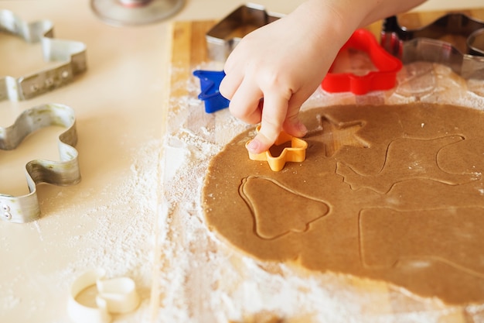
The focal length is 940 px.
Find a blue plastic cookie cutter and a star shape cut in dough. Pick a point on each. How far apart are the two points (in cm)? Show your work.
Blue plastic cookie cutter: pixel (211, 90), depth ≈ 69.8 cm
Star shape cut in dough: pixel (337, 135), depth ≈ 66.2 cm
Difference in the image plane ≈ 9.7 cm
Depth difference = 69.8 − 66.2 = 3.6 cm
Straight-line distance = √(difference in the image plane² + depth difference²) = √(9.7² + 3.6²) = 10.3 cm
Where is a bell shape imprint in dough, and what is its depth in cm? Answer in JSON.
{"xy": [279, 209], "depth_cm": 60.2}
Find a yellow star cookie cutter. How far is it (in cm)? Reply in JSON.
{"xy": [285, 153], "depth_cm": 63.1}
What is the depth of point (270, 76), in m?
0.606
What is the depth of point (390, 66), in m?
0.713
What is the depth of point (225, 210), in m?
0.607
